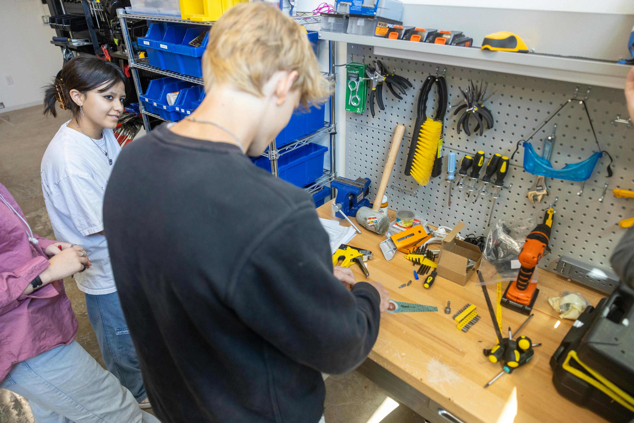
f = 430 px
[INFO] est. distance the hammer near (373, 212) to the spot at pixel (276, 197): 30.7 in
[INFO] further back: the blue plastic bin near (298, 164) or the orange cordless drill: The blue plastic bin
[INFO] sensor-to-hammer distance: 53.3 in
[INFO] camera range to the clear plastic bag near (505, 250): 45.7 in
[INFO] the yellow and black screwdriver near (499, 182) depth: 45.8 in
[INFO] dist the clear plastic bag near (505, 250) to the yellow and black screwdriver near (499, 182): 7.2 in
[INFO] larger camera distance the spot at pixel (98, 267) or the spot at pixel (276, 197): The spot at pixel (98, 267)
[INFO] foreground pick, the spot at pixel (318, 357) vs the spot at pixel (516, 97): The spot at pixel (318, 357)
